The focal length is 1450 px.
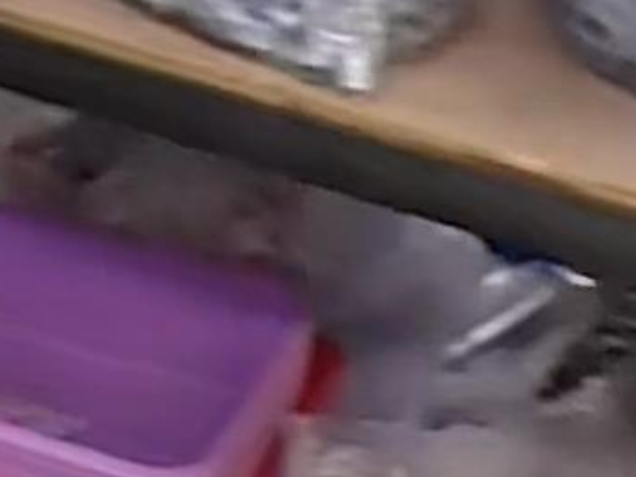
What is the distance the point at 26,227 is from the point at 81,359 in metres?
0.095

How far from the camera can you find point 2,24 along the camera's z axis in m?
0.591

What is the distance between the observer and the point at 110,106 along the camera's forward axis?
595 millimetres

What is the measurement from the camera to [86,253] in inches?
36.25

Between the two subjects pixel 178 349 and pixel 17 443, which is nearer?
pixel 17 443

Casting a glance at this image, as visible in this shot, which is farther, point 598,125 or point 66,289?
point 66,289

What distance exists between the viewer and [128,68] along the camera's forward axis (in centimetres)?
57.5

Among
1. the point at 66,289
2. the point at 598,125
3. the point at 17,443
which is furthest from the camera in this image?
the point at 66,289

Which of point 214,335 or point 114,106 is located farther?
point 214,335

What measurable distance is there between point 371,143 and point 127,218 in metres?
0.477

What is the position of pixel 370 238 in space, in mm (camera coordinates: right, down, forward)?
(33, 0, 907)

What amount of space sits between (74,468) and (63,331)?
0.191m

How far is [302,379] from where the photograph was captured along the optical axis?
92.1cm

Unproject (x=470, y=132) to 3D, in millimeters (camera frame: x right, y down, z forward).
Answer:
(58, -40, 553)

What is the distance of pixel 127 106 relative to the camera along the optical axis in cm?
58.5

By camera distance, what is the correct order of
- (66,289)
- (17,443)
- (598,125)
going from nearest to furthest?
(598,125), (17,443), (66,289)

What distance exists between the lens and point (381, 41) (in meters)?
0.588

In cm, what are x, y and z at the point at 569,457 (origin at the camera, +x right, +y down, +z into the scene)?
(15.2, 13.2, 87.0)

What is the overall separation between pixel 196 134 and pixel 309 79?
0.052 metres

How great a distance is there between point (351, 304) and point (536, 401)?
0.138 metres

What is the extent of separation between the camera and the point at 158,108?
57.9cm

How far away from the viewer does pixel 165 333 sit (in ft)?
3.036

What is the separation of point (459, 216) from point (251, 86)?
9.9 centimetres
